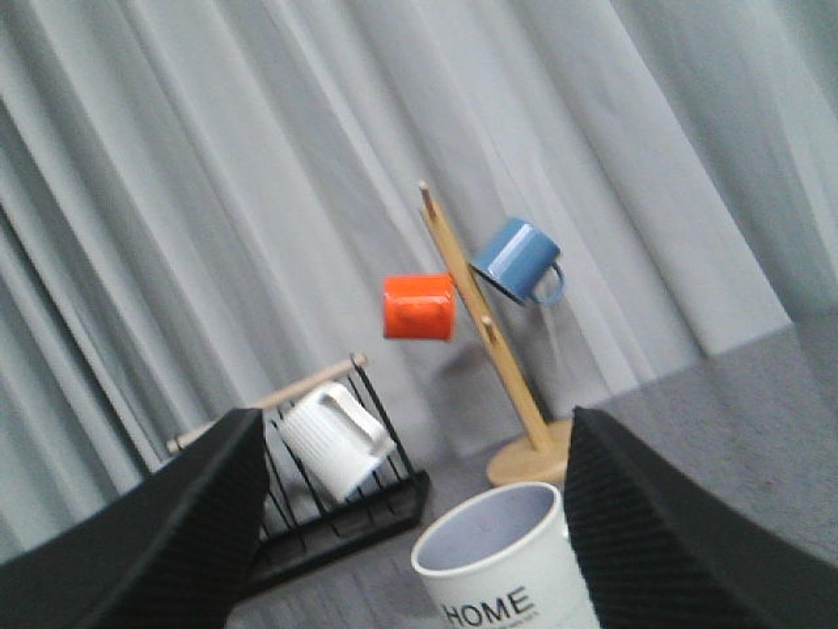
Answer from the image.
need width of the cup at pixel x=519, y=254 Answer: 0.073 m
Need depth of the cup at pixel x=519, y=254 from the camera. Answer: 0.653 m
